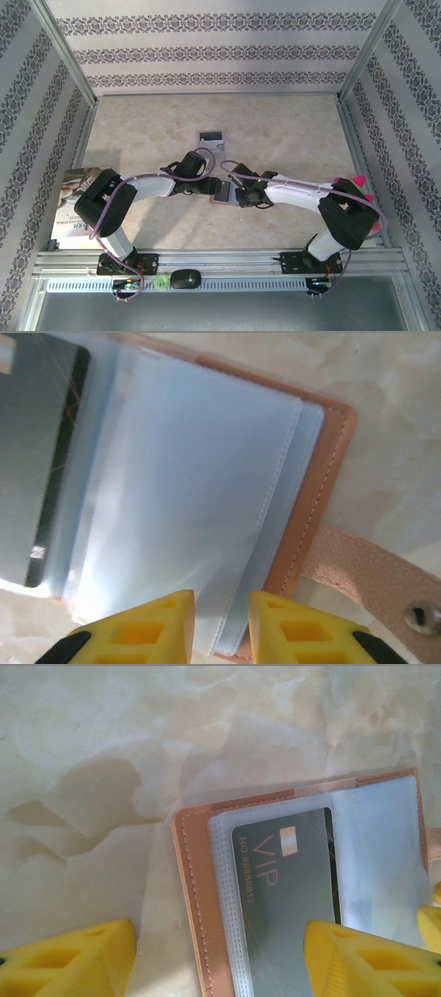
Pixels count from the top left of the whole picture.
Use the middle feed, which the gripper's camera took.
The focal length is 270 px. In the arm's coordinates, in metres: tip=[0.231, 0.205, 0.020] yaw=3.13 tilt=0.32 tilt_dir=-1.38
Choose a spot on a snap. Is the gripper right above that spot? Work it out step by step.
Snap: at (423, 617)
Spot straight below the gripper: (223, 593)
Error right in the image ≈ 0.068 m
Error up in the image ≈ -0.004 m
Image right, in the arm's axes = (cos(yaw), sin(yaw)) = (cos(3.13), sin(3.13)) = (-1.000, 0.012)
Image up, in the arm's axes = (-sin(yaw), cos(yaw)) = (-0.012, -1.000)
Move = error right × image right + error up × image up = 0.068 × (-1.000, 0.012) + (-0.004) × (-0.012, -1.000) = (-0.068, 0.005) m
Goal = tip + move = (0.231, 0.205) + (-0.068, 0.005) = (0.163, 0.210) m
Distance to move = √((-0.068)² + 0.005²) = 0.068 m
Lined up (within 0.02 m)? 0.068 ≥ 0.02, so no
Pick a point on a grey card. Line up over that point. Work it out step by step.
Grey card: at (34, 457)
Spot straight below the gripper: (223, 593)
Error right in the image ≈ -0.065 m
Error up in the image ≈ 0.050 m
Image right, in the arm's axes = (cos(yaw), sin(yaw)) = (cos(3.13), sin(3.13)) = (-1.000, 0.012)
Image up, in the arm's axes = (-sin(yaw), cos(yaw)) = (-0.012, -1.000)
Move = error right × image right + error up × image up = -0.065 × (-1.000, 0.012) + 0.050 × (-0.012, -1.000) = (0.064, -0.051) m
Goal = tip + move = (0.231, 0.205) + (0.064, -0.051) = (0.295, 0.154) m
Distance to move = √(0.064² + (-0.051)²) = 0.082 m
Lined up already (within 0.02 m)? 0.082 ≥ 0.02, so no
